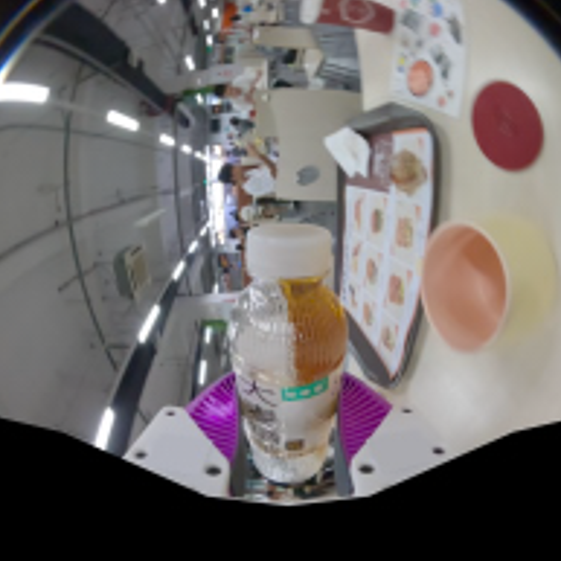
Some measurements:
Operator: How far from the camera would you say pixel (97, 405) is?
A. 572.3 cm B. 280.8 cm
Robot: B. 280.8 cm
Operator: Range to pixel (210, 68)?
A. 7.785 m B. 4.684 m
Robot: B. 4.684 m
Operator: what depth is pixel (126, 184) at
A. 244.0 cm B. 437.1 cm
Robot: B. 437.1 cm
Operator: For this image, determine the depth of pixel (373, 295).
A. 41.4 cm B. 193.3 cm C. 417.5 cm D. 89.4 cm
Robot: A. 41.4 cm
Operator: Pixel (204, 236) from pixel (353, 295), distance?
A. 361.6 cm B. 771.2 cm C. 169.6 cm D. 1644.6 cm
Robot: B. 771.2 cm
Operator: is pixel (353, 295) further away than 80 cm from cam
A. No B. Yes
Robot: A. No
